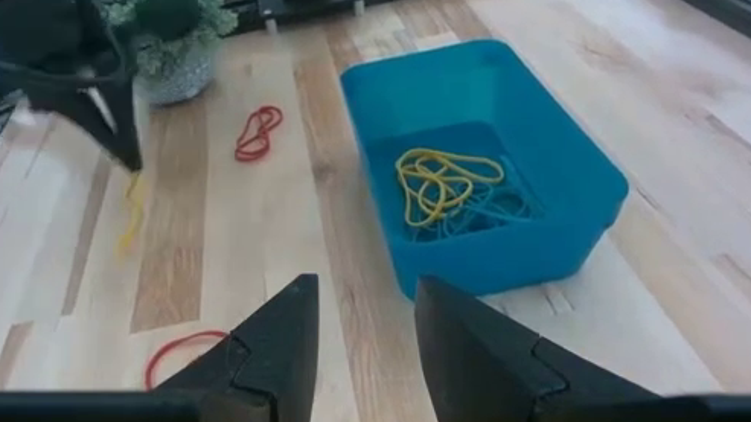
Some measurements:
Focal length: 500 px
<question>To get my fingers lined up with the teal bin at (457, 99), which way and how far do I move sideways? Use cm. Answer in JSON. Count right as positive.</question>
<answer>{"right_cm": 9.7}</answer>
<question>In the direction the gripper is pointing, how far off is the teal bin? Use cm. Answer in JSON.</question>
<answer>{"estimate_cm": 30.8}</answer>
